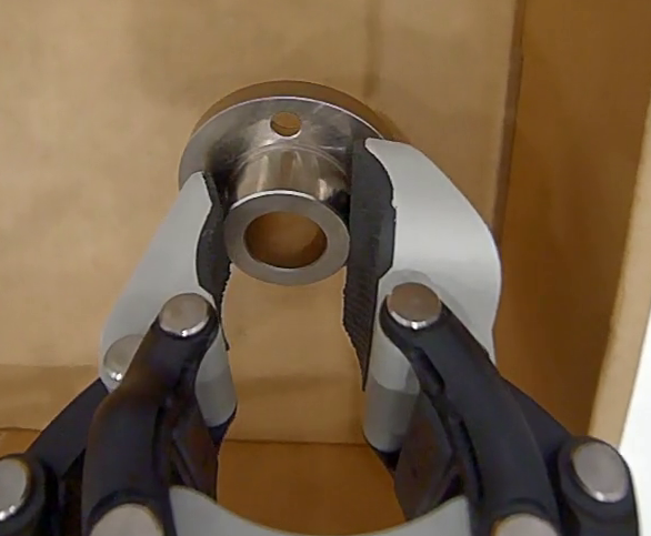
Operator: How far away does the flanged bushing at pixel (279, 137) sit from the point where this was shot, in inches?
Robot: 4.7 inches
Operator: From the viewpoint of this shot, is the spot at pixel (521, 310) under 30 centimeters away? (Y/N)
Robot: Y
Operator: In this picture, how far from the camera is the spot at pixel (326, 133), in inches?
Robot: 4.7 inches
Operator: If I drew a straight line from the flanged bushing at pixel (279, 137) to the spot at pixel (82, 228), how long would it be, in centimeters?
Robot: 7.7 centimeters
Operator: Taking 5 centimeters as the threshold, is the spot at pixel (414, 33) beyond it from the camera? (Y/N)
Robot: Y
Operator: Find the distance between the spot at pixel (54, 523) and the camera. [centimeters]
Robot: 7.3 centimeters
